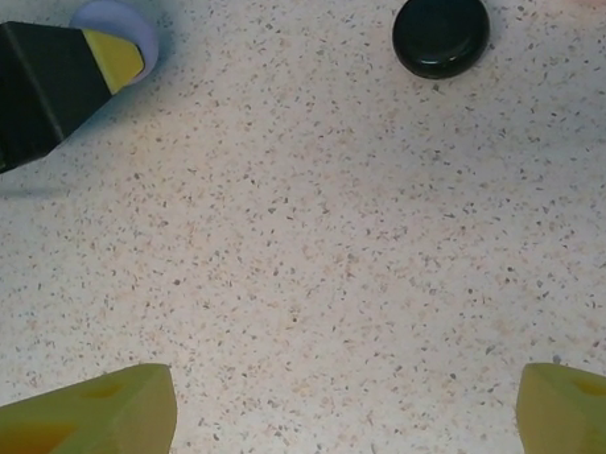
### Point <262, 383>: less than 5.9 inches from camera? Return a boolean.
False

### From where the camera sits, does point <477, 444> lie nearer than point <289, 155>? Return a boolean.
True

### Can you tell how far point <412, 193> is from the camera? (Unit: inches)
10.3

